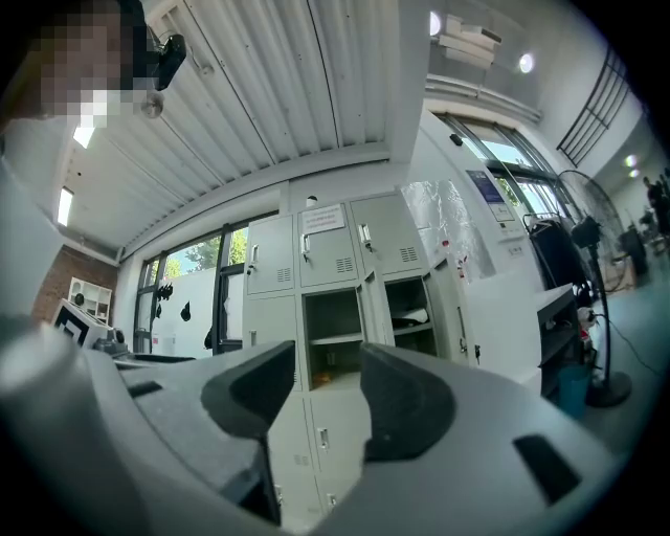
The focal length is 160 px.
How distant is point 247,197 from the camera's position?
1.600 m

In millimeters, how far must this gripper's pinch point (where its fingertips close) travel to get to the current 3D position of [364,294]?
501

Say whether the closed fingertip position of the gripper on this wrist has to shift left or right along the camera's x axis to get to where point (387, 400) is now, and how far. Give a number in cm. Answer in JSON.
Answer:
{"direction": "right", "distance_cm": 3.7}

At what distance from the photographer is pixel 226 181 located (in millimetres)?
1599

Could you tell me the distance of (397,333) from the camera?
611 millimetres

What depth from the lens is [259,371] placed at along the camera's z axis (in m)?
0.064

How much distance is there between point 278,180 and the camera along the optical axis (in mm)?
1548

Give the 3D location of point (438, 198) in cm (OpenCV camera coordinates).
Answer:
(66.4, -41.9, 79.5)

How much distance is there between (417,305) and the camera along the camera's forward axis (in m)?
0.822

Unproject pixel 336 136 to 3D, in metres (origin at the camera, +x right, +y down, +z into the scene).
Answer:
(0.092, -1.330, 1.332)

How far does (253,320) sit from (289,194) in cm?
129.0

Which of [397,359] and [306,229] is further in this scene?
[306,229]

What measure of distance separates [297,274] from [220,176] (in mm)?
1764

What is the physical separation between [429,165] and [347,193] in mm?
991

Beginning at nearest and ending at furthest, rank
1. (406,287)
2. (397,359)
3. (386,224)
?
(397,359) → (386,224) → (406,287)

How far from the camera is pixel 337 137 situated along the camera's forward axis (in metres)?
1.340

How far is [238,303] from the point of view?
62.16 inches

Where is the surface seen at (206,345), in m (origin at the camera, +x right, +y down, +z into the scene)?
(-1.333, 0.862, 1.398)

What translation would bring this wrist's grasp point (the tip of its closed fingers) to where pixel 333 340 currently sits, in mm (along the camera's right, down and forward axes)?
(31, 247, 513)

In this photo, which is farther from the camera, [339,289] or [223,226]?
[223,226]

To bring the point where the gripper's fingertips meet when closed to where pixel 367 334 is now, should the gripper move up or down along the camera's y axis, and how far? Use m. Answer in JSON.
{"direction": "down", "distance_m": 0.207}

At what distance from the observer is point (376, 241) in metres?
0.707

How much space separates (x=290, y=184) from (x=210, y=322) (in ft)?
5.889

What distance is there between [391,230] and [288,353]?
0.735 meters

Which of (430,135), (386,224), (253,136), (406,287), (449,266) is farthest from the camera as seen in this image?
(430,135)

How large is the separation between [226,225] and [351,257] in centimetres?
192.9

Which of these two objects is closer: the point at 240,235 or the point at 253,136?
the point at 253,136
